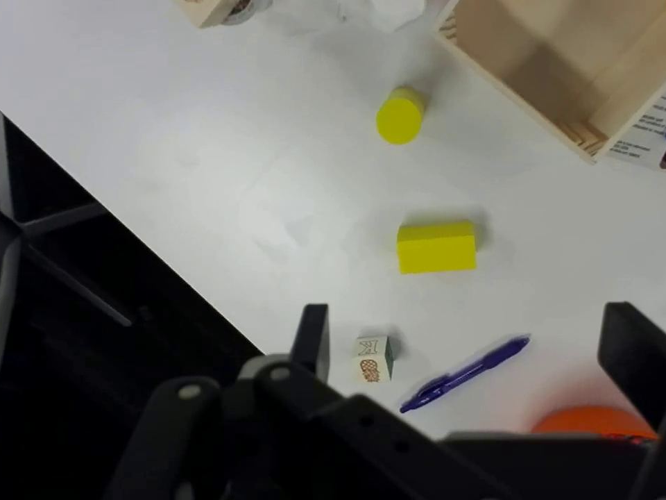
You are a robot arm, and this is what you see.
The vector from the letter cube at (373,359) to the purple pen at (465,373) has a length of 9.1 cm.
The direct distance between the yellow cylinder at (400,119) and the point at (340,176) works out to 9.6 cm.
Comparing the yellow cylinder at (400,119) with the point at (607,419), the object at greater depth is the point at (607,419).
Along the camera's viewing axis, the letter cube at (373,359) is 42.8 cm out.
From where the picture was taken, the purple pen at (465,373) is about 45.3 cm away.
The distance between the lens and the point at (374,289) is 43.9 cm.
From the lens, the point at (340,176) is about 40.3 cm away.
